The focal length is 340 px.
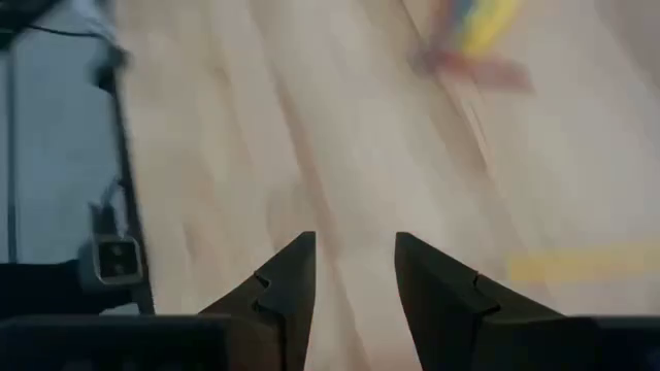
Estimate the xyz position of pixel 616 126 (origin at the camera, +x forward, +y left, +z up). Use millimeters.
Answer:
(219, -192, 41)

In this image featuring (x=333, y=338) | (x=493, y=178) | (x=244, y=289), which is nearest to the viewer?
(x=244, y=289)

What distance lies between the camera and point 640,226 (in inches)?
8.08

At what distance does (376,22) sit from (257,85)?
12.7 centimetres

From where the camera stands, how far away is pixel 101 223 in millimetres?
334

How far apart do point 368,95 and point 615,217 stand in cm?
19.3

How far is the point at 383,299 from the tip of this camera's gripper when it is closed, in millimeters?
161

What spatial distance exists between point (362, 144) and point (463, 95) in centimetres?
8.7

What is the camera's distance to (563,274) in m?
0.21

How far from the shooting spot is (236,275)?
0.30 metres

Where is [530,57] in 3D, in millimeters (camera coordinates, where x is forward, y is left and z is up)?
(245, -151, 97)

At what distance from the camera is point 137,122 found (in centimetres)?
38.3

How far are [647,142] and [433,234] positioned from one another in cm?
14.5

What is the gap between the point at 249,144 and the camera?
0.32 meters

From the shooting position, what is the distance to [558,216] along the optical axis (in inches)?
8.72

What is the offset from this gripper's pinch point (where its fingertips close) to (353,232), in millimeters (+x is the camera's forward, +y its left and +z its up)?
(161, -11, -17)

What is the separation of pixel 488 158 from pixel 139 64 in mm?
399

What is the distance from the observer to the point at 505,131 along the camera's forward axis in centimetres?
24.3

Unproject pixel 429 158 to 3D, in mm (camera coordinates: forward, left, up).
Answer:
(259, -80, 23)

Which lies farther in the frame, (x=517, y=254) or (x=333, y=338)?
(x=333, y=338)

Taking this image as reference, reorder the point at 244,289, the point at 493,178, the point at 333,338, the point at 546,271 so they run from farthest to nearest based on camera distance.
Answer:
1. the point at 333,338
2. the point at 493,178
3. the point at 546,271
4. the point at 244,289

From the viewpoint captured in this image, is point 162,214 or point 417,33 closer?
point 417,33

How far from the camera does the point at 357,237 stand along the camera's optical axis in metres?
0.27

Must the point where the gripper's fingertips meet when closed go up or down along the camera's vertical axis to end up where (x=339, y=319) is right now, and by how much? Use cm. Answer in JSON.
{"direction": "down", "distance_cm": 8.5}

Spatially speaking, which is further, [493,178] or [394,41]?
[394,41]

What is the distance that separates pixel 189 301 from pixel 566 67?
36.6 centimetres

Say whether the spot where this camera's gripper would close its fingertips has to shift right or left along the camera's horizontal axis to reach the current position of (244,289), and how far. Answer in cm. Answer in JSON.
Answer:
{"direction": "left", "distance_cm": 2.7}
